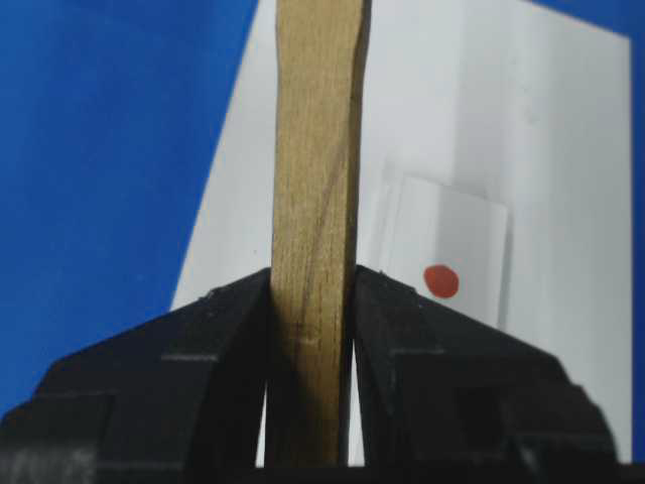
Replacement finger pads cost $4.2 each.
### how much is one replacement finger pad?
$4.2 each

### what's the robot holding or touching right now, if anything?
a tan, wood-like stick

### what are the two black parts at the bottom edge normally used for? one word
gripping

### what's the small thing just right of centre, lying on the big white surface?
It's a white, flat rectangular piece with a red oval spot on it.

### Say how far the spot at pixel (389, 219) is from the spot at pixel (311, 151). No need to be exact.
roughly 18 centimetres

